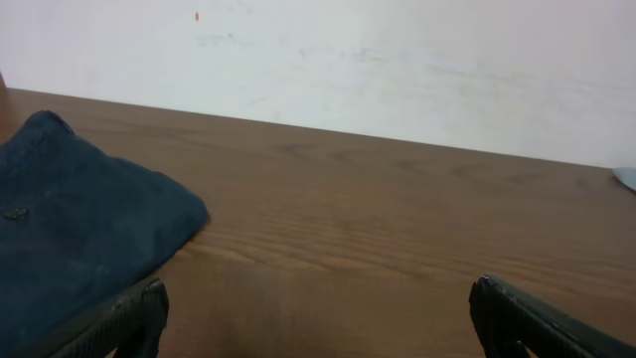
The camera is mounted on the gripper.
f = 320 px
Query: Going 30 cm along the direction the fingers point: short of the navy garment at (100, 217) still? Write 1 for yes and 0 for no.
Result: 0
Query: Relative to the gripper, how far over to the left or right is the navy garment at (100, 217)?
Result: 19.5 cm left
